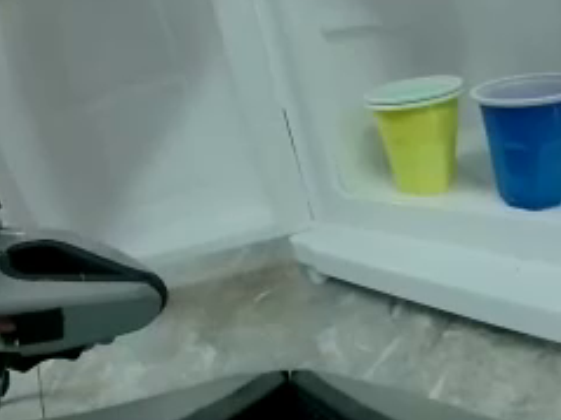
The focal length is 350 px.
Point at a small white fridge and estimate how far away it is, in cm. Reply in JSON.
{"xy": [487, 278], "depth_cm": 21.5}
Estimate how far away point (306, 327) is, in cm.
28.6
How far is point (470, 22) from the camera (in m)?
0.306
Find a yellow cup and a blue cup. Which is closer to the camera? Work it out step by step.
Yellow cup: pixel (418, 132), depth ≈ 24.6 cm
Blue cup: pixel (529, 141), depth ≈ 18.9 cm
Compare the depths: 18.9 < 24.6
Closer: blue cup
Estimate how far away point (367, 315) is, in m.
0.279
